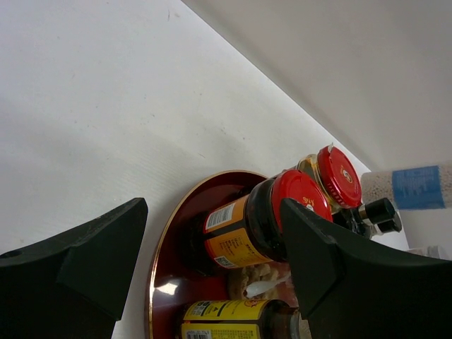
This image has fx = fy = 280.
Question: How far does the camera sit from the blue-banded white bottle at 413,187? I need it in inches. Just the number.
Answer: 13.5

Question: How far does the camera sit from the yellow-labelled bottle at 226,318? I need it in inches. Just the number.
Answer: 8.0

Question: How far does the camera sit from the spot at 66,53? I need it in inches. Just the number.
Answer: 10.9

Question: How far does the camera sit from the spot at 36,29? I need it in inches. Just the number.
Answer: 10.4

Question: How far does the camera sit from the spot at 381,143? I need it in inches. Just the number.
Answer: 28.2

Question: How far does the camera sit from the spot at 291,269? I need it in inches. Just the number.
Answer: 4.9

